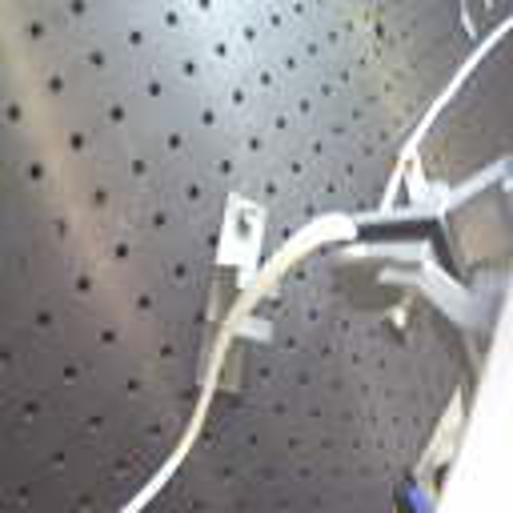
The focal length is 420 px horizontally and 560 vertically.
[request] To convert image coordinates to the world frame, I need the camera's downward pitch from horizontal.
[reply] 54 deg
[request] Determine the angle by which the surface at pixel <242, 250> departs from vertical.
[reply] 88 deg
